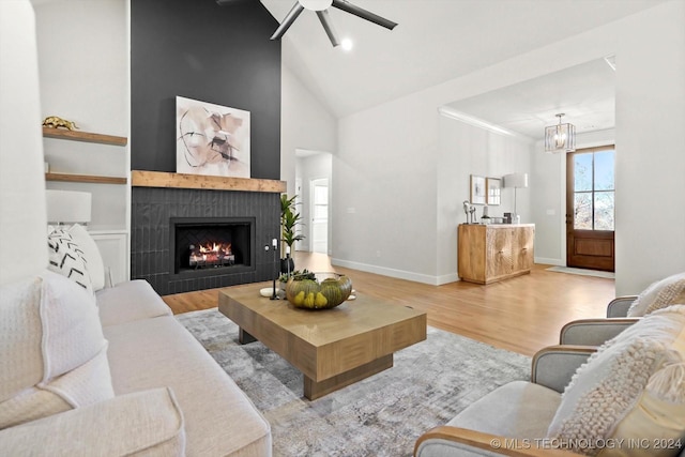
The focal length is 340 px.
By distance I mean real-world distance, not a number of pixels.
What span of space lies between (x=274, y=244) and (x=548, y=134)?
4.57m

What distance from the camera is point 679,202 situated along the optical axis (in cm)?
290

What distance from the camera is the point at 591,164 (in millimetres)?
6340

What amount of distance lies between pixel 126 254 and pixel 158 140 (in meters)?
1.38

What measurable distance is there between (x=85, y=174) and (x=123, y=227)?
0.71m

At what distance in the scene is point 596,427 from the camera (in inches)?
24.9

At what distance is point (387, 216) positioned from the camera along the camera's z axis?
561cm

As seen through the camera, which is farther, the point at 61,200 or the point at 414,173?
the point at 414,173

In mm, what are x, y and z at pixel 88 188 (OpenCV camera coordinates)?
(-2943, -458, 3928)

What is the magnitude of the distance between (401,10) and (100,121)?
3.75 metres

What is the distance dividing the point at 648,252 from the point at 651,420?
3.34 m

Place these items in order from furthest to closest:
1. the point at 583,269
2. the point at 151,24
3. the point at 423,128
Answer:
1. the point at 583,269
2. the point at 423,128
3. the point at 151,24

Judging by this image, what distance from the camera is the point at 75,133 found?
3678 millimetres

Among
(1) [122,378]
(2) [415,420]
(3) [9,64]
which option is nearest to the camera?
(3) [9,64]

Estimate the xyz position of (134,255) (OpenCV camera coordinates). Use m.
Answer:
(-2.38, 0.31, 3.88)

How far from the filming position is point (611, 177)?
607 cm

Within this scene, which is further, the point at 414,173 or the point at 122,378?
the point at 414,173

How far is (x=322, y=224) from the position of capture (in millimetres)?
8961

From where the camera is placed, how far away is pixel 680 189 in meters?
2.89

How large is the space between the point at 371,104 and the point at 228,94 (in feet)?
7.77

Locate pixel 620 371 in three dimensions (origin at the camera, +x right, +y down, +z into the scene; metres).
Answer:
(0.53, 0.27, 0.65)

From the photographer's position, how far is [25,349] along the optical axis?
0.60 metres
